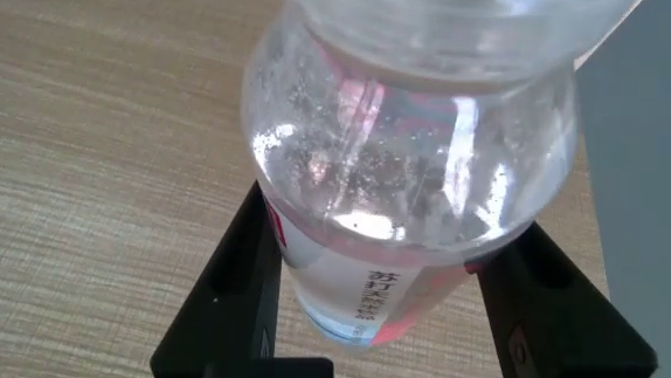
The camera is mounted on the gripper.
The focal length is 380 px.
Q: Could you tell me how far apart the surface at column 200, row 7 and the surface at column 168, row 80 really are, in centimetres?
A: 7.2 centimetres
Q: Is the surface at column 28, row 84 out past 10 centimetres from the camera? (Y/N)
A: Y
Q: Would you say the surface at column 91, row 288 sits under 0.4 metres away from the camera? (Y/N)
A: Y
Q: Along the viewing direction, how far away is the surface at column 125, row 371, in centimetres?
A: 17.9 centimetres
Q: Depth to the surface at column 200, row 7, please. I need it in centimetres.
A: 28.8 centimetres
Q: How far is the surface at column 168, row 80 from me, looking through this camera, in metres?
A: 0.255 metres
